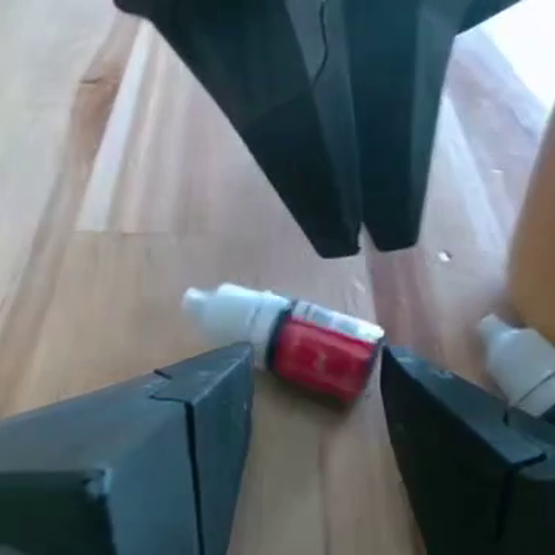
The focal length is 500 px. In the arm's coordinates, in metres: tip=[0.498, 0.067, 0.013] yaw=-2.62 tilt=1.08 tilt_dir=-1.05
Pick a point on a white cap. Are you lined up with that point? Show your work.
White cap: at (232, 315)
Spot straight below the gripper: (323, 362)
Offset right in the picture ≈ -0.022 m
Offset up in the picture ≈ 0.015 m
Picture right, in the arm's axes = (cos(yaw), sin(yaw)) = (cos(-2.62), sin(-2.62)) = (-0.867, -0.498)
Picture up, in the arm's axes = (-sin(yaw), cos(yaw)) = (0.498, -0.867)
Move = offset right * picture right + offset up * picture up = -0.022 * (-0.867, -0.498) + 0.015 * (0.498, -0.867) = (0.027, -0.002) m
Goal = tip + move = (0.498, 0.067) + (0.027, -0.002) = (0.525, 0.065) m
Length of the move = sqrt(0.027^2 + (-0.002)^2) = 0.027 m
Lined up (within 0.02 m)? 0.027 >= 0.02, so no
